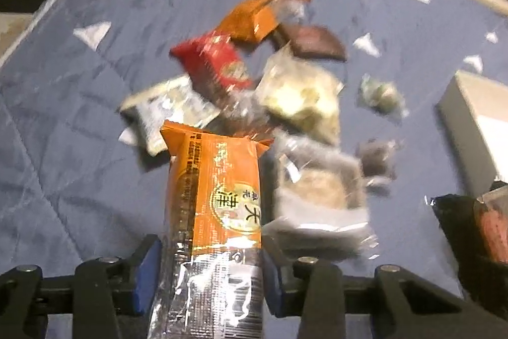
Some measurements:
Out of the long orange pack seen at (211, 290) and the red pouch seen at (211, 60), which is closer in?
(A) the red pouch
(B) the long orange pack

B

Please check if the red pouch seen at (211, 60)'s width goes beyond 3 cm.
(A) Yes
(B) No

A

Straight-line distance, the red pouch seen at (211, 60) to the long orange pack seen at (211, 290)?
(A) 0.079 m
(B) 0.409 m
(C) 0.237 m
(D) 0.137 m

C

